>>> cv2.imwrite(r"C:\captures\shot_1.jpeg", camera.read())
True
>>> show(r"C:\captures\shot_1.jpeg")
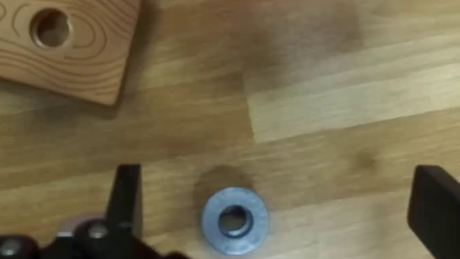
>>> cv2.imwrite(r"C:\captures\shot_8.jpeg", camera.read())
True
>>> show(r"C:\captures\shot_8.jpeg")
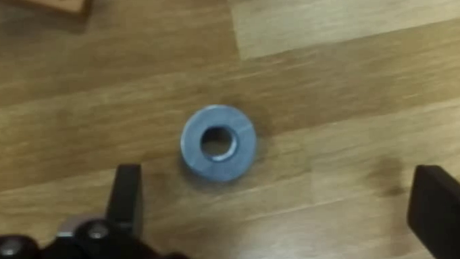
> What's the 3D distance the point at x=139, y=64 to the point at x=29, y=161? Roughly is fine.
5 cm
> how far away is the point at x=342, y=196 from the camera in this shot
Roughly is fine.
17 cm
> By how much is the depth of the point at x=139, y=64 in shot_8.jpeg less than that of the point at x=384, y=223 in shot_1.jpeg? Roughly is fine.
3 cm
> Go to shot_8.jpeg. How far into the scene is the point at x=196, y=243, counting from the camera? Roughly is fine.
16 cm
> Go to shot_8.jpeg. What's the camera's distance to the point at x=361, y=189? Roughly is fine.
17 cm
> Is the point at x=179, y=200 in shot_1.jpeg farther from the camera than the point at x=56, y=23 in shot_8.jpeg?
Yes
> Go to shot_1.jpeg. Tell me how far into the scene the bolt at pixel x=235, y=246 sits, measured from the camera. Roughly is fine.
17 cm
